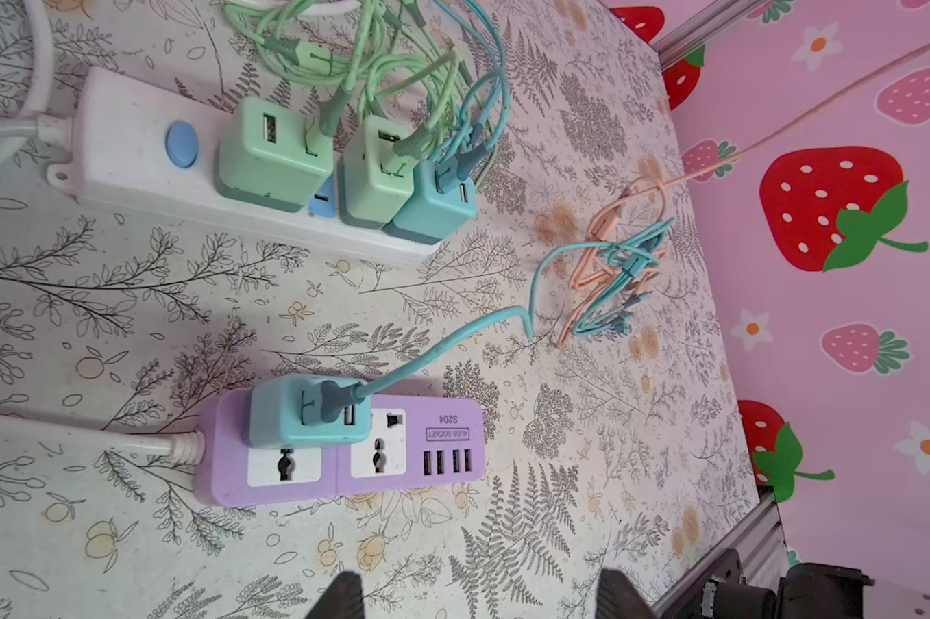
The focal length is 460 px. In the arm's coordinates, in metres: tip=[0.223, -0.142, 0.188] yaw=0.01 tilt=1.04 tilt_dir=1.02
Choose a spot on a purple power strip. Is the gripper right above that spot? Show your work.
Purple power strip: at (336, 470)
Where the gripper would land: (239, 542)
Offset right in the picture ≈ 0.031 m
Offset up in the picture ≈ 0.031 m
Picture right, in the arm's axes = (cos(yaw), sin(yaw)) = (cos(0.01), sin(0.01)) = (1.000, 0.010)
Picture up, in the arm's axes = (-sin(yaw), cos(yaw)) = (-0.010, 1.000)
Move = offset right × picture right + offset up × picture up = 0.031 × (1.000, 0.010) + 0.031 × (-0.010, 1.000) = (0.031, 0.031) m
New position = tip + move = (0.223, -0.142) + (0.031, 0.031) = (0.254, -0.111) m
Distance to move = √(0.031² + 0.031²) = 0.044 m
Lined up (within 0.02 m)? 0.044 ≥ 0.02, so no
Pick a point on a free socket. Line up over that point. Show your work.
Free socket: at (377, 457)
Where the gripper would land: (239, 542)
Offset right in the picture ≈ 0.055 m
Offset up in the picture ≈ 0.038 m
Picture right, in the arm's axes = (cos(yaw), sin(yaw)) = (cos(0.01), sin(0.01)) = (1.000, 0.010)
Picture up, in the arm's axes = (-sin(yaw), cos(yaw)) = (-0.010, 1.000)
Move = offset right × picture right + offset up × picture up = 0.055 × (1.000, 0.010) + 0.038 × (-0.010, 1.000) = (0.055, 0.039) m
New position = tip + move = (0.223, -0.142) + (0.055, 0.039) = (0.278, -0.103) m
Distance to move = √(0.055² + 0.039²) = 0.067 m
Lined up before the move (within 0.02 m)? 0.067 ≥ 0.02, so no
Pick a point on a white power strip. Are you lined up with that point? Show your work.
White power strip: at (130, 142)
Where the gripper would land: (239, 542)
Offset right in the picture ≈ -0.077 m
Offset up in the picture ≈ 0.154 m
Picture right, in the arm's axes = (cos(yaw), sin(yaw)) = (cos(0.01), sin(0.01)) = (1.000, 0.010)
Picture up, in the arm's axes = (-sin(yaw), cos(yaw)) = (-0.010, 1.000)
Move = offset right × picture right + offset up × picture up = -0.077 × (1.000, 0.010) + 0.154 × (-0.010, 1.000) = (-0.079, 0.153) m
New position = tip + move = (0.223, -0.142) + (-0.079, 0.153) = (0.144, 0.011) m
Distance to move = √((-0.079)² + 0.153²) = 0.172 m
Lined up (within 0.02 m)? 0.172 ≥ 0.02, so no
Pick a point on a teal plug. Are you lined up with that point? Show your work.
Teal plug: at (435, 207)
Where the gripper would land: (239, 542)
Offset right in the picture ≈ 0.052 m
Offset up in the picture ≈ 0.158 m
Picture right, in the arm's axes = (cos(yaw), sin(yaw)) = (cos(0.01), sin(0.01)) = (1.000, 0.010)
Picture up, in the arm's axes = (-sin(yaw), cos(yaw)) = (-0.010, 1.000)
Move = offset right × picture right + offset up × picture up = 0.052 × (1.000, 0.010) + 0.158 × (-0.010, 1.000) = (0.050, 0.159) m
New position = tip + move = (0.223, -0.142) + (0.050, 0.159) = (0.273, 0.017) m
Distance to move = √(0.050² + 0.159²) = 0.167 m
Lined up (within 0.02 m)? 0.167 ≥ 0.02, so no
